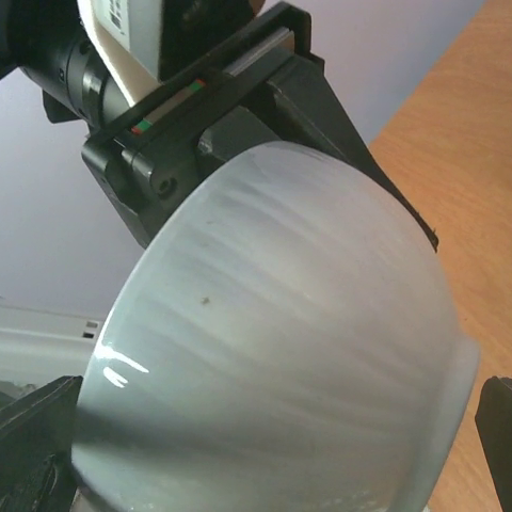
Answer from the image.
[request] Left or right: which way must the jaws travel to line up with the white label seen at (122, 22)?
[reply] Left
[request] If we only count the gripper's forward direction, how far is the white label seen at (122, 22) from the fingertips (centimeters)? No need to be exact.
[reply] About 4 centimeters
